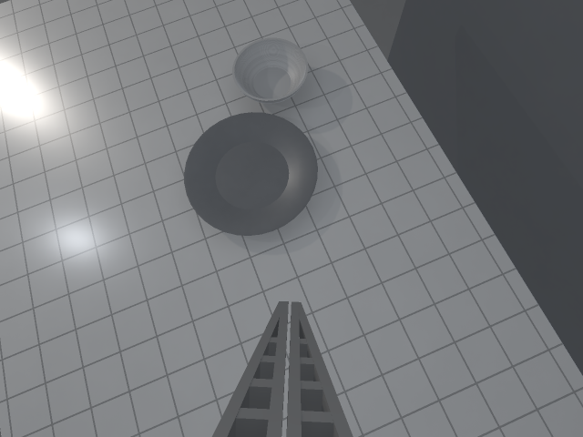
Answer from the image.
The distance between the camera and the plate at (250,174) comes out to 17 inches.
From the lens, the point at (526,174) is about 30 inches away.
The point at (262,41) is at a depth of 18 inches.
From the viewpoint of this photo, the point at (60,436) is 14 inches away.
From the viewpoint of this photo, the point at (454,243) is 16 inches away.
